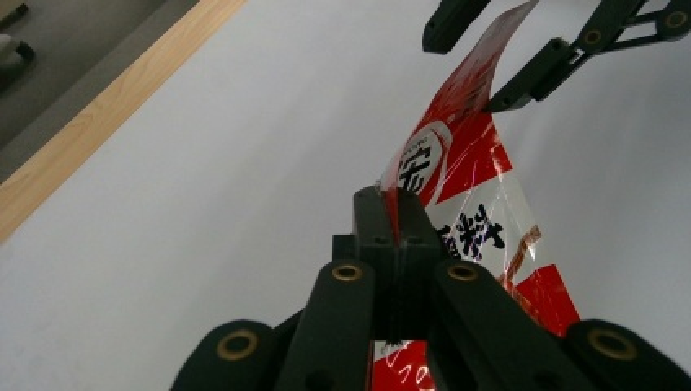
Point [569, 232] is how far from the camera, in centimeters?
The z-distance from the camera to point [569, 232] is 23.7 centimeters.
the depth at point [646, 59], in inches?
In camera coordinates, point [646, 59] has a depth of 11.4 inches.
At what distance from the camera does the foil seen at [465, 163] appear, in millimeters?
The foil seen at [465, 163] is at a depth of 191 millimeters.
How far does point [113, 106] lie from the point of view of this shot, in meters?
Relative to the camera, point [113, 106] sits at a depth of 0.380 meters.
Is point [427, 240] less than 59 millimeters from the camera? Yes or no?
no
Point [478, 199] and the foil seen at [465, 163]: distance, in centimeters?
Measured point to point, point [478, 199] and the foil seen at [465, 163] are 2.1 centimeters apart.
